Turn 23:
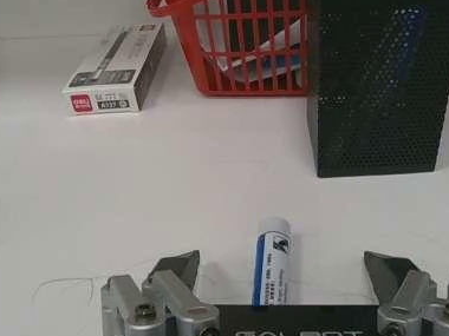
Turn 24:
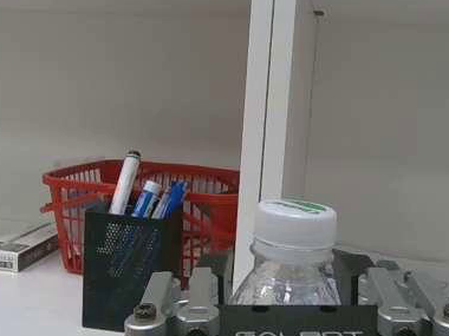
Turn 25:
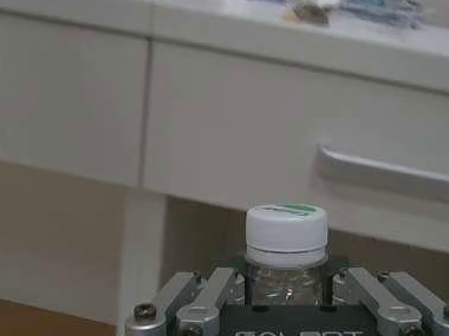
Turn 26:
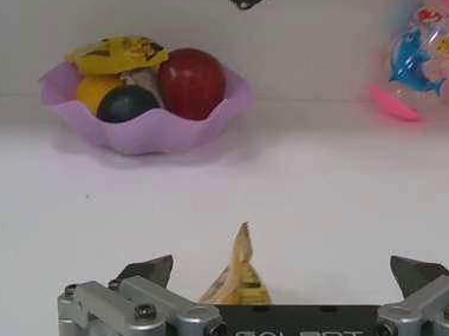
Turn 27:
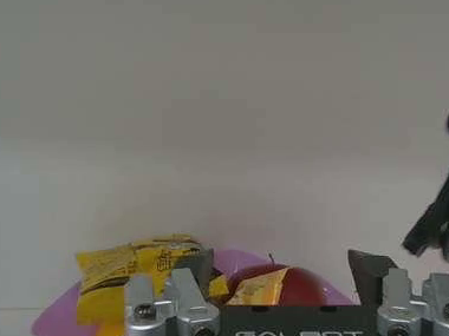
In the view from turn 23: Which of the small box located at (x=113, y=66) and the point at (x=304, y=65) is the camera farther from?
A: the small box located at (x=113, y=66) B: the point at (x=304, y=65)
A
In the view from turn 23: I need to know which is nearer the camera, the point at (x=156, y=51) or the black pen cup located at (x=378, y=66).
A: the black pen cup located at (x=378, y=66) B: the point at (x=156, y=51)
A
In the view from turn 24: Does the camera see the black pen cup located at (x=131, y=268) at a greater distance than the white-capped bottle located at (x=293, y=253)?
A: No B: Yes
B
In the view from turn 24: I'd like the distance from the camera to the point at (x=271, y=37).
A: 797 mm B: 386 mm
B
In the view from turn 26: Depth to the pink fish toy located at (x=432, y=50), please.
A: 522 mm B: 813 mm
A
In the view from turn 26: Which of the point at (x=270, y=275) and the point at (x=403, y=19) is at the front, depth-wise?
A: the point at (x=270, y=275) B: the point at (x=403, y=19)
A
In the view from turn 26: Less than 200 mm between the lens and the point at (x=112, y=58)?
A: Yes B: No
B
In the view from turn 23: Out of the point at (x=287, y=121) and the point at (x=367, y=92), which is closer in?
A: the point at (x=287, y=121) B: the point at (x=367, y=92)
B
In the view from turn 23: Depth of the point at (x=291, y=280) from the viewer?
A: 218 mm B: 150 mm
A
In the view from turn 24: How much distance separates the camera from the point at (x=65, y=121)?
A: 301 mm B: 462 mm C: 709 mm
C
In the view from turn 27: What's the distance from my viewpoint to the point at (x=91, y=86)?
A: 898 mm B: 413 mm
B
